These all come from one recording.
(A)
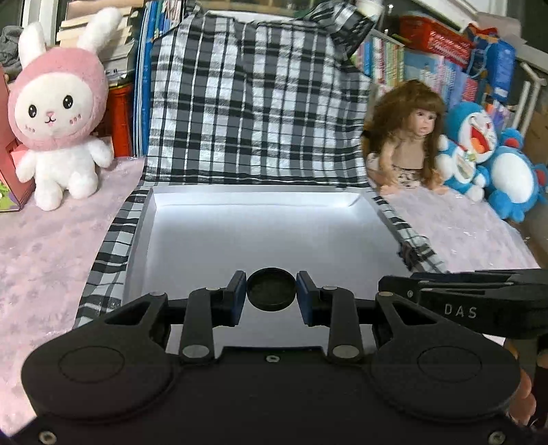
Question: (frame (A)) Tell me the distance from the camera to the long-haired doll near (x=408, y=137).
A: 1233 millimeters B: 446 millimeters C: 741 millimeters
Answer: B

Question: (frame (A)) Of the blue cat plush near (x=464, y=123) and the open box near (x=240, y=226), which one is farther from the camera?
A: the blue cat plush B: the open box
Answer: A

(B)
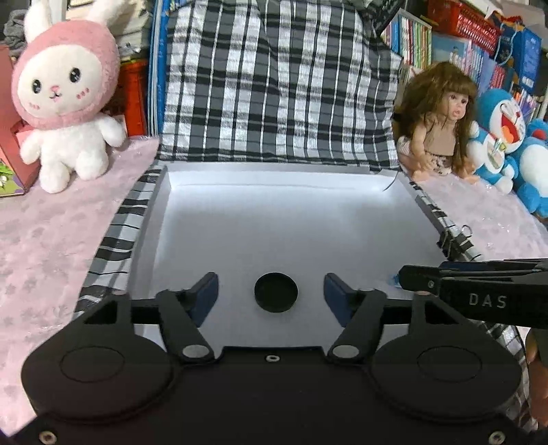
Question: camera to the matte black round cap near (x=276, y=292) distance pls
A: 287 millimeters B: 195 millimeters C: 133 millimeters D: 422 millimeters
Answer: B

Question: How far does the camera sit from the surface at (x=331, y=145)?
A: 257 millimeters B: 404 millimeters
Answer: B

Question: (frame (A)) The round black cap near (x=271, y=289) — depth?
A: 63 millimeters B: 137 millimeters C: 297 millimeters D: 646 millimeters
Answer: B

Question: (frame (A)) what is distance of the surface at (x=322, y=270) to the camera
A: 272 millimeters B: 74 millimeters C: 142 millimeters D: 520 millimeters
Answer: A

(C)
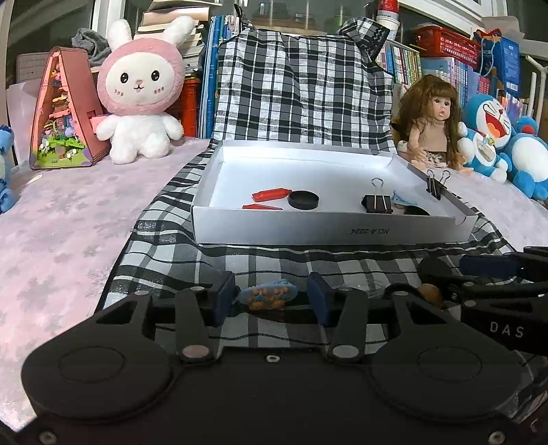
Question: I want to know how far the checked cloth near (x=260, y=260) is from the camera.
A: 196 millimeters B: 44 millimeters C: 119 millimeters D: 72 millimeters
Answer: A

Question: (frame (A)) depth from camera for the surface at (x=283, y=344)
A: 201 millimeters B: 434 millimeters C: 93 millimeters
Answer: A

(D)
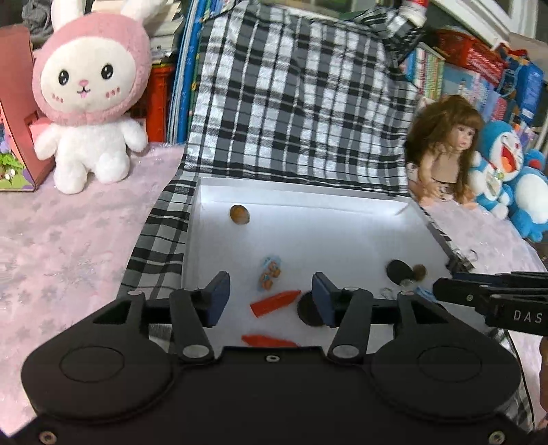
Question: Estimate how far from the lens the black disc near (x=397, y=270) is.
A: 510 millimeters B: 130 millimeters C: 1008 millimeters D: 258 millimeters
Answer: D

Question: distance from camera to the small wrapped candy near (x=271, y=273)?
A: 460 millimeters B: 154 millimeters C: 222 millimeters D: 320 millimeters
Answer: C

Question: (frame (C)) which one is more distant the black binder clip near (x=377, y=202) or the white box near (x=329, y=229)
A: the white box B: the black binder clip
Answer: B

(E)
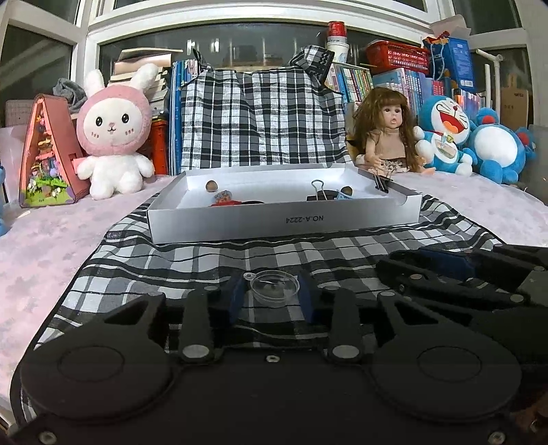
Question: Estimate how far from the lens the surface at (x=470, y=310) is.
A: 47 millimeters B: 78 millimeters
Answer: B

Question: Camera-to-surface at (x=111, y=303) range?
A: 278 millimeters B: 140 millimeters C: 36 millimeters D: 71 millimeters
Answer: B

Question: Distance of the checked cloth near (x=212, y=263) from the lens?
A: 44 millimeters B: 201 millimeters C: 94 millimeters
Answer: B

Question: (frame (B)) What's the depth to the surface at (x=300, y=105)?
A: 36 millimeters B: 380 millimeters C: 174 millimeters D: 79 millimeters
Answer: B

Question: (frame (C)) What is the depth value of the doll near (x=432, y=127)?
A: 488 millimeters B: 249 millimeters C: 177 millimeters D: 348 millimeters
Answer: A

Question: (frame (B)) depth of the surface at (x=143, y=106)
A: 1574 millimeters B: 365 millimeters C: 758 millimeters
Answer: B

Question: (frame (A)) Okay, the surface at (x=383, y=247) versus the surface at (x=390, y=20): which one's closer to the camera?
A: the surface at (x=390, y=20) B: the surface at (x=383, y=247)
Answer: B

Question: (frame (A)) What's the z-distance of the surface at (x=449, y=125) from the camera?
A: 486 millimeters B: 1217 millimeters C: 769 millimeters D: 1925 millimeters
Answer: A

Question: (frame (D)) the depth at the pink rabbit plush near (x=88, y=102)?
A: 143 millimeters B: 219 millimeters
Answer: B

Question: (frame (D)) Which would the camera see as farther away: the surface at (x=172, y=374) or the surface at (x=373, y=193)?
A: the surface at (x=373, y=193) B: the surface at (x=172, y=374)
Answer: A

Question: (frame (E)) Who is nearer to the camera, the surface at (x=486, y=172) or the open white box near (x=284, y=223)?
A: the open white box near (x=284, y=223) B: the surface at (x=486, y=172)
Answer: A

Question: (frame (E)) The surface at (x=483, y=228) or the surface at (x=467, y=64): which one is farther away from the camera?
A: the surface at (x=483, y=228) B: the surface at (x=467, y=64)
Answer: B

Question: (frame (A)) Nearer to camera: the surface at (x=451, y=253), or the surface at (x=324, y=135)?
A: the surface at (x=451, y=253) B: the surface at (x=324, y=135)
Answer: A

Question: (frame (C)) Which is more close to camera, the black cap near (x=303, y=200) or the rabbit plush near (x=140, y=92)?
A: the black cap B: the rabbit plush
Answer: A

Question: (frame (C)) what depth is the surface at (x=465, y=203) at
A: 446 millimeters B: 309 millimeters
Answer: B

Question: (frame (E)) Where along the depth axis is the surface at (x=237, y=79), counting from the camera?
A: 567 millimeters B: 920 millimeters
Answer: A

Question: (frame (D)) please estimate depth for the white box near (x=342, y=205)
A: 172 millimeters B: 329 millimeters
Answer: B

